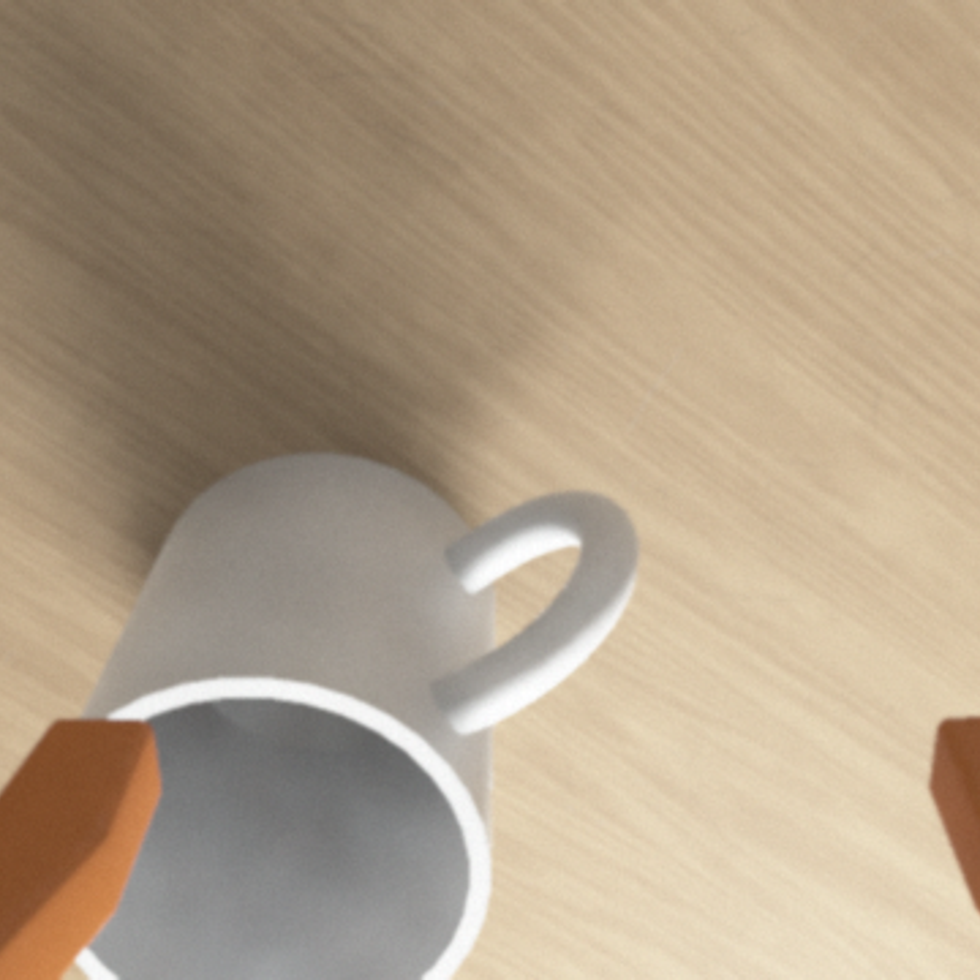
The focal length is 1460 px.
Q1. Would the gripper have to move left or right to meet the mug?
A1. left

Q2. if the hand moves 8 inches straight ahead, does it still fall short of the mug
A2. No.

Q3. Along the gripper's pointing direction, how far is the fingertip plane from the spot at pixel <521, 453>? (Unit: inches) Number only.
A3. 5.9

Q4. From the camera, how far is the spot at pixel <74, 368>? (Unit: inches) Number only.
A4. 11.0

